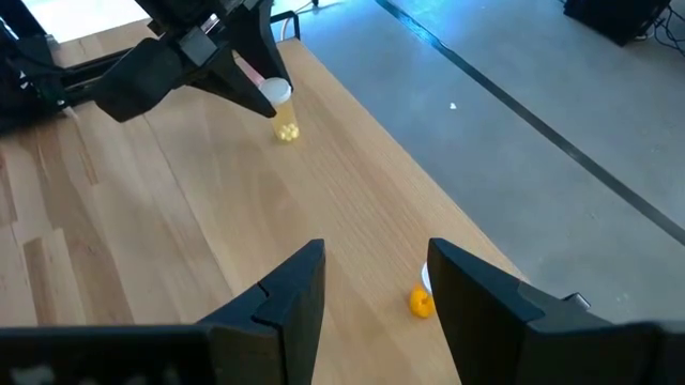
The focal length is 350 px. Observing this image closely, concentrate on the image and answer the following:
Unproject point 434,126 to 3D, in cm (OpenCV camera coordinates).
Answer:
(41.0, -32.0, 167.2)

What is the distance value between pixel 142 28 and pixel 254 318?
78.0 cm

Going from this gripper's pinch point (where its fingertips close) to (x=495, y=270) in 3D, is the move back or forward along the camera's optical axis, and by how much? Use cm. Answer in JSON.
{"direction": "back", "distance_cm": 2.7}

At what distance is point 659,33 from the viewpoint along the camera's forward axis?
211.2 cm

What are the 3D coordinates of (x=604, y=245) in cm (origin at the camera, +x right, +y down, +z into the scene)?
(101.6, 20.9, 136.8)

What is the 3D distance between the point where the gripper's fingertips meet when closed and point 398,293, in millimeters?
165

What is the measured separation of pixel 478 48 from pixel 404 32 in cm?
44.7

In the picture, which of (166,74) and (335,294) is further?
(335,294)

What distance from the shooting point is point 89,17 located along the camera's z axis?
26.94 inches

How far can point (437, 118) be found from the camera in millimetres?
1703

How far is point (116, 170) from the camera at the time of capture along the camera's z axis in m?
0.488

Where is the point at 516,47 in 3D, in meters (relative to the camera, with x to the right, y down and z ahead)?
(0.982, -0.855, 2.022)

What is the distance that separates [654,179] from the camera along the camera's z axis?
5.083 ft

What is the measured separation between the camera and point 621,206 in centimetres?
146.5

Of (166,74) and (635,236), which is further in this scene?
(635,236)

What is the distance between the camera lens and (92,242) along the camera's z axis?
1.407 feet

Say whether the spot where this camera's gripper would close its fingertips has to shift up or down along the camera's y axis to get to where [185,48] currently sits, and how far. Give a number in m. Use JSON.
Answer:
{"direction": "up", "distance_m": 0.114}

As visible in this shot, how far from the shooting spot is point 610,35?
209.4 centimetres

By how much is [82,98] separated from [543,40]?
2339 millimetres

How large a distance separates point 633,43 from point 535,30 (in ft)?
1.899

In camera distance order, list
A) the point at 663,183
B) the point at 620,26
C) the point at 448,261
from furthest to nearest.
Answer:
the point at 620,26 > the point at 663,183 > the point at 448,261

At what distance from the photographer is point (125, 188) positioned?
47.2 centimetres

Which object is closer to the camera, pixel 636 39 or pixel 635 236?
pixel 635 236

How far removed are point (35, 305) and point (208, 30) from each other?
38.0 centimetres

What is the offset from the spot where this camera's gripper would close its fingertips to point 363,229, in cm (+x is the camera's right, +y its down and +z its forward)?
(0.1, 1.2, 18.0)

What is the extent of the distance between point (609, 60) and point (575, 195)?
1065 mm

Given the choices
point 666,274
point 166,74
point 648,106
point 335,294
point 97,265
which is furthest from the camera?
point 648,106
